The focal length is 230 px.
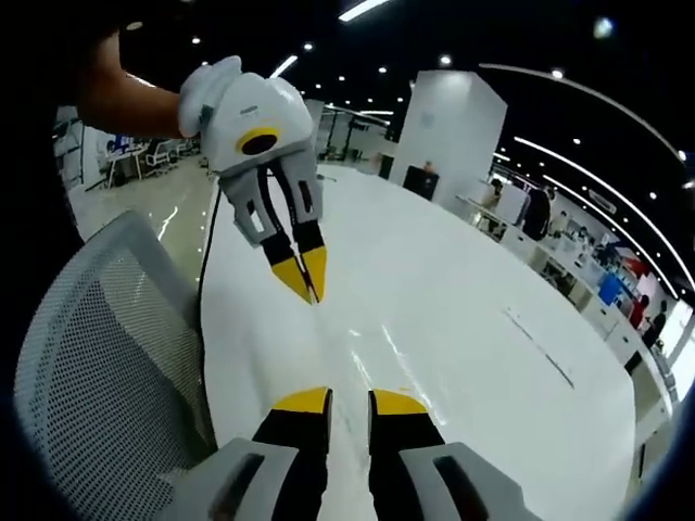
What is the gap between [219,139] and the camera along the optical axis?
0.347ft

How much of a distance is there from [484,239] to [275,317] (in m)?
1.036

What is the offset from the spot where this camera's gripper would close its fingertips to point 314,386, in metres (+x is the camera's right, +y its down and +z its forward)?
(-0.048, 0.066, 0.098)

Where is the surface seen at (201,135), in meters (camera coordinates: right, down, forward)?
(-0.099, -0.095, 0.111)

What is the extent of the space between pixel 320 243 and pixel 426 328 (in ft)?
0.791

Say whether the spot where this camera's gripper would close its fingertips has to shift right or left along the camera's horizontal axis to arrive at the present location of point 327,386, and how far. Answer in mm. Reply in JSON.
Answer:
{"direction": "left", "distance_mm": 34}

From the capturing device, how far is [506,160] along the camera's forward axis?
138.22 inches

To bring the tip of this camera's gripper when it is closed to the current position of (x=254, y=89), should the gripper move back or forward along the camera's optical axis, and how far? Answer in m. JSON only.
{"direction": "back", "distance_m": 0.032}

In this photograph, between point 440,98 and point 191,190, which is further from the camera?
point 191,190

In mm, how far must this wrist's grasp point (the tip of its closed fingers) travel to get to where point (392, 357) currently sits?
173

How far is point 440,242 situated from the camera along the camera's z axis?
0.703m

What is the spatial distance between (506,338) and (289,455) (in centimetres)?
47.0

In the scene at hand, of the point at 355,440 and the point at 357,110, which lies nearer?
the point at 355,440

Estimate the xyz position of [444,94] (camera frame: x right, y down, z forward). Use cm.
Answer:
(101.5, -189.3, 170.3)

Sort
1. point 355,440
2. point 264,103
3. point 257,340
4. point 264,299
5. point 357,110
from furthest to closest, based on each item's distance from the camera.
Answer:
point 357,110
point 264,299
point 257,340
point 355,440
point 264,103

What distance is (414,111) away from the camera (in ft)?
6.829

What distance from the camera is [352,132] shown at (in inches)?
184.09

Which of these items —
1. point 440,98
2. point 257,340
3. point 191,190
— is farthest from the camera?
point 191,190

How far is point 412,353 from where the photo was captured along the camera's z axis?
298mm

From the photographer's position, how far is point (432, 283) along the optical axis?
471mm

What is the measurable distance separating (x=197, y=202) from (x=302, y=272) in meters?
2.996

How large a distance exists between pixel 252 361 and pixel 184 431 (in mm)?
116

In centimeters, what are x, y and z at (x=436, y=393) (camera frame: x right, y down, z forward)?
(11.1, 15.1, 24.8)

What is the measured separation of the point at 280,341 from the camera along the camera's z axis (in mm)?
264

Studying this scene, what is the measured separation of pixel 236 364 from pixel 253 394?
0.042 metres

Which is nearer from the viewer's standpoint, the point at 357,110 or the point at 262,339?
the point at 262,339

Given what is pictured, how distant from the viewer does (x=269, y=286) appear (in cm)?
34.1
